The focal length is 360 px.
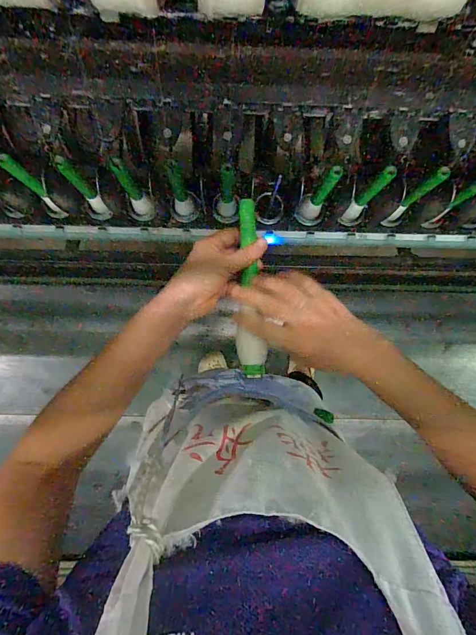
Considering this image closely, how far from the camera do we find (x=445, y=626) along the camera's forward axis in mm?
198

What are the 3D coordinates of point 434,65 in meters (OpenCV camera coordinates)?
(0.213, -0.272, 0.389)

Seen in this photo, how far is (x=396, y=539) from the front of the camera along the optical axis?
24.8 cm

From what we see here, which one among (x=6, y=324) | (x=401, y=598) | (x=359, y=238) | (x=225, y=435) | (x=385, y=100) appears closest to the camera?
(x=401, y=598)

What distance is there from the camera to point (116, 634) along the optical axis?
0.584 feet

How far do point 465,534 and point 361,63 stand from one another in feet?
1.666

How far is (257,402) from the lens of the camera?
1.452 ft

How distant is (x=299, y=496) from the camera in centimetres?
25.8

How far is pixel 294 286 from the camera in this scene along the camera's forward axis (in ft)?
1.153

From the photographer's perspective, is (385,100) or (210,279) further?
(385,100)

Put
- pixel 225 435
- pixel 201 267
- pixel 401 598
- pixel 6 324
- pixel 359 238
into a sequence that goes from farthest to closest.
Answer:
pixel 6 324 → pixel 359 238 → pixel 201 267 → pixel 225 435 → pixel 401 598

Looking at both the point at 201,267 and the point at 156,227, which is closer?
the point at 201,267

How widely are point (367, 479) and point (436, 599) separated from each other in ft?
0.339

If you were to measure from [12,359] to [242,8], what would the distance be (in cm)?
140.9

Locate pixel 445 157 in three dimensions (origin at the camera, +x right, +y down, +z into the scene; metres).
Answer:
(0.260, -0.200, 0.452)

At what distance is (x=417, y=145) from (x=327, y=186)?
0.394 feet

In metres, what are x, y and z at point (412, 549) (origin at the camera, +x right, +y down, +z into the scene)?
(0.118, 0.158, 0.245)

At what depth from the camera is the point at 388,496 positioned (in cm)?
29.5

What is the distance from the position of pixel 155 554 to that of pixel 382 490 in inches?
7.41

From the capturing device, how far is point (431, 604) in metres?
0.209

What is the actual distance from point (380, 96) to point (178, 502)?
0.475m

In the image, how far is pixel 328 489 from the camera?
0.917ft

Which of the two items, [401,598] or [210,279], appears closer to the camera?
[401,598]
